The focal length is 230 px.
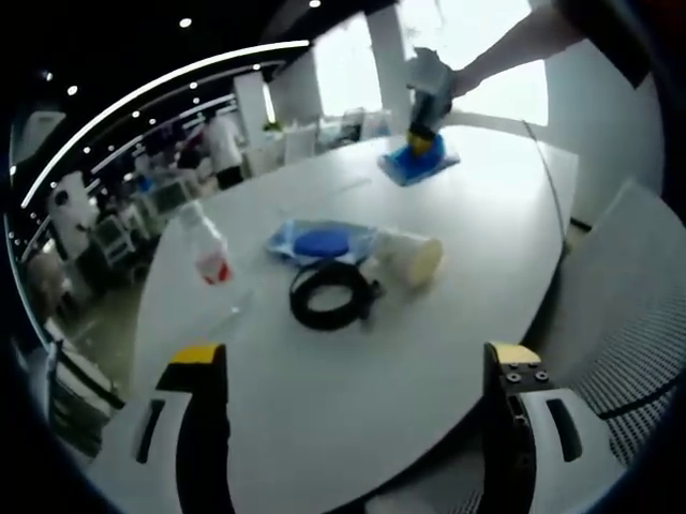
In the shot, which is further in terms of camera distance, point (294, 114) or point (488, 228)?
point (294, 114)

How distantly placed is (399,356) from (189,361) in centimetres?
20.4

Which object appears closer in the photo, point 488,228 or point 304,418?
point 304,418

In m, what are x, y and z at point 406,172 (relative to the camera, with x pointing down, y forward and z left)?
(-0.136, 0.370, -0.093)

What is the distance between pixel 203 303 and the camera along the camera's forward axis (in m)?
0.33

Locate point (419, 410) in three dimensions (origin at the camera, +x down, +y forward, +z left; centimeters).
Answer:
(14.9, 17.0, -6.3)

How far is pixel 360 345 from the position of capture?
9.60 inches

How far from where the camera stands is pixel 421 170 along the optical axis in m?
0.37

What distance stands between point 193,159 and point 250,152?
44.81 inches

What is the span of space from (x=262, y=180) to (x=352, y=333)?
873mm

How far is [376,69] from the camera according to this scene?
8.079ft

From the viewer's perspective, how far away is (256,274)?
38.0cm

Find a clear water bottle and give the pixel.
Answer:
[209, 252]

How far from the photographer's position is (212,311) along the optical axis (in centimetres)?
31.5

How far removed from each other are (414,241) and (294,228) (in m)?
0.26

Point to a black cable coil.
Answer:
(332, 295)

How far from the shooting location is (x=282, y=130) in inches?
120.97

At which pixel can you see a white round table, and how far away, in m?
(322, 418), 0.177 m

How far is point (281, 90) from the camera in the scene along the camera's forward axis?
452.0cm

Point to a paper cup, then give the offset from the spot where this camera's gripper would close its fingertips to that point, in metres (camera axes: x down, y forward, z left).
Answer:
(413,259), offset (-0.041, 0.149, -0.076)

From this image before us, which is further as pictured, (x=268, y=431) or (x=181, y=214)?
(x=181, y=214)
